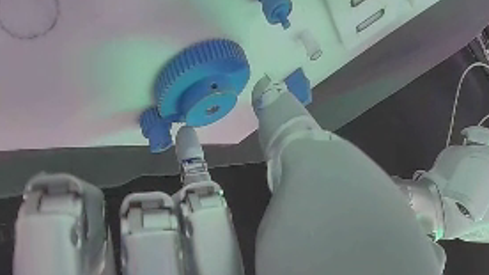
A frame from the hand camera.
The real width of the blue gear @ (197, 87) is roughly 0.06 metres.
